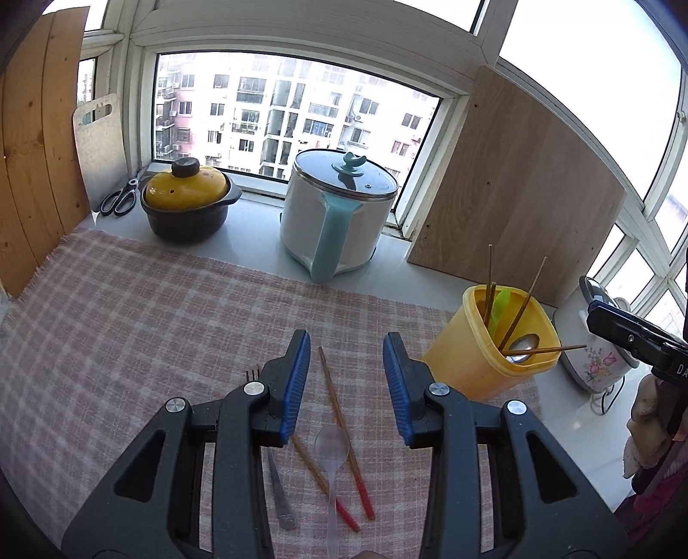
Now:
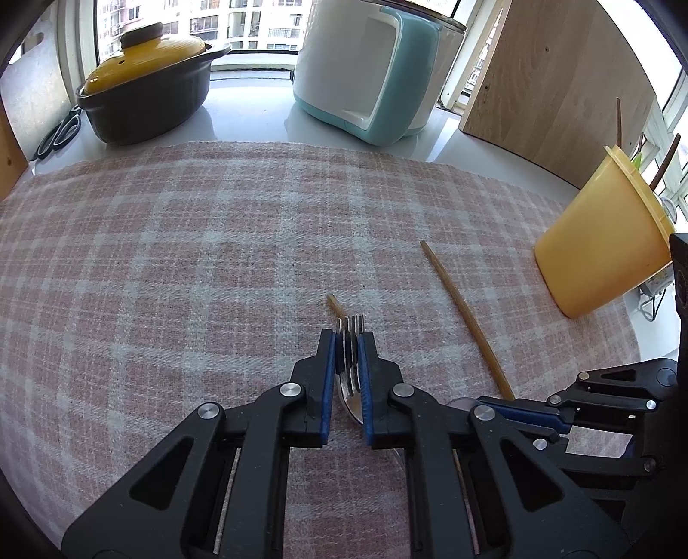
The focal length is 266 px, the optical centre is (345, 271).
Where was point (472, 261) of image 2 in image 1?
[354, 362]
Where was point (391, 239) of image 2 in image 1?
hidden
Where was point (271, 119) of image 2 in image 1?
[261, 248]
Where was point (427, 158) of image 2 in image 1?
[358, 289]
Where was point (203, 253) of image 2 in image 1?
[207, 329]
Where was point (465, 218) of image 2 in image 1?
[363, 334]
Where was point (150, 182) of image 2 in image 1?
[184, 280]
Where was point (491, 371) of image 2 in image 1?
[342, 424]
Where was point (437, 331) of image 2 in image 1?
[312, 394]
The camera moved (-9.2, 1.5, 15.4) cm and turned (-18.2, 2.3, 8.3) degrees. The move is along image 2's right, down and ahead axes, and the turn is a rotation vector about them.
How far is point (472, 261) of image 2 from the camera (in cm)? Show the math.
Same point in image 1: (354, 362)
Lens distortion: too large to triangulate
Depth by eye ≈ 19.0 cm
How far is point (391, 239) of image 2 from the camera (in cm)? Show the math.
Same point in image 1: hidden, so can't triangulate
Depth by eye ≈ 18.0 cm
